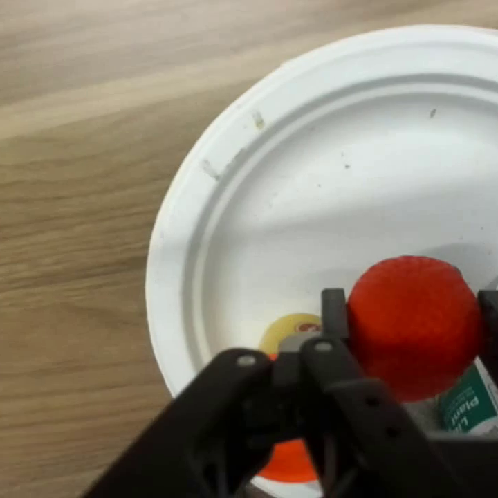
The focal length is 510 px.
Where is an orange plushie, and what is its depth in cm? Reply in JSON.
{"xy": [412, 305], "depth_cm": 15.6}
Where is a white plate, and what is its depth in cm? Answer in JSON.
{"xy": [434, 140], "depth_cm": 19.9}
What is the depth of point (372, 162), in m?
0.203
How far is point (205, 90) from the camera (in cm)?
19.9
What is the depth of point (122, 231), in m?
0.219
